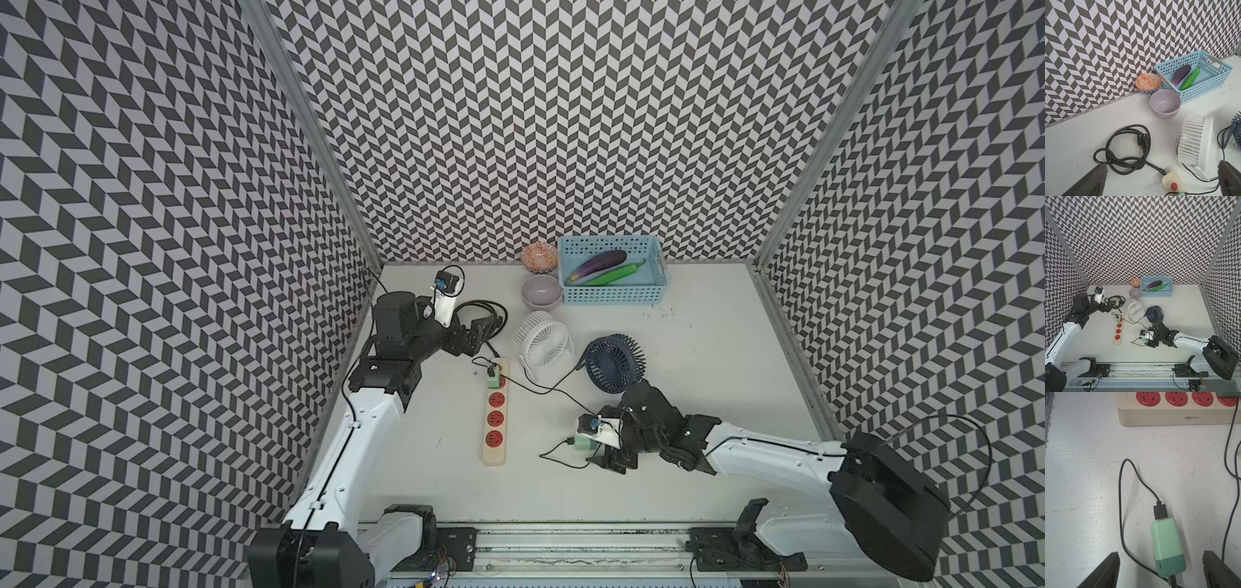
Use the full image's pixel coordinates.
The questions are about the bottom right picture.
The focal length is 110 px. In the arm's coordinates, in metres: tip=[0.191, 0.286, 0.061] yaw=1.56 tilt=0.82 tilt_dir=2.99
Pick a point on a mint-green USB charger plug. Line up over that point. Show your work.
Mint-green USB charger plug: at (1166, 543)
Where the gripper would land: (1156, 553)
Offset right in the image ≈ 0.010 m
Offset up in the image ≈ 0.009 m
Image right, in the arm's axes = (cos(yaw), sin(yaw)) = (cos(1.56), sin(1.56)) = (0.011, 1.000)
Image up, in the arm's axes = (-sin(yaw), cos(yaw)) = (-1.000, 0.011)
Move = offset right * image right + offset up * image up = 0.010 * (0.011, 1.000) + 0.009 * (-1.000, 0.011) = (-0.009, 0.010) m
Target = tip + move = (0.191, 0.286) + (-0.009, 0.010) = (0.182, 0.296) m
Distance to move = sqrt((-0.009)^2 + 0.010^2) = 0.013 m
Already lined up (within 0.02 m)? 0.013 < 0.02, so yes
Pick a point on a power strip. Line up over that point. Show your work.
Power strip: at (1176, 417)
Where the gripper would land: (1156, 553)
Offset right in the image ≈ 0.036 m
Offset up in the image ≈ 0.183 m
Image right, in the arm's axes = (cos(yaw), sin(yaw)) = (cos(1.56), sin(1.56)) = (0.011, 1.000)
Image up, in the arm's axes = (-sin(yaw), cos(yaw)) = (-1.000, 0.011)
Move = offset right * image right + offset up * image up = 0.036 * (0.011, 1.000) + 0.183 * (-1.000, 0.011) = (-0.183, 0.038) m
Target = tip + move = (0.191, 0.286) + (-0.183, 0.038) = (0.008, 0.324) m
Distance to move = sqrt((-0.183)^2 + 0.038^2) = 0.187 m
Already lined up (within 0.02 m)? 0.187 >= 0.02, so no
